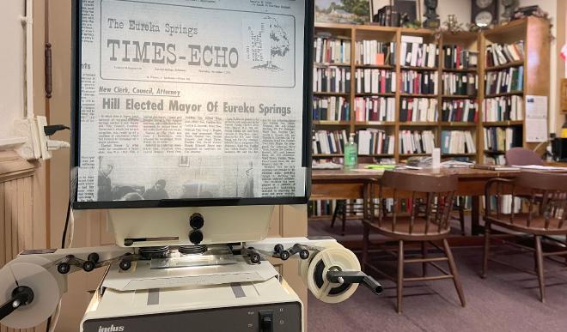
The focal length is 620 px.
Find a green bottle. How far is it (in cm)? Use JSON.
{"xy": [350, 153], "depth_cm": 403.7}
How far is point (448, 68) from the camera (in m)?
5.523
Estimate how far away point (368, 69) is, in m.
5.390
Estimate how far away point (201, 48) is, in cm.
194.6
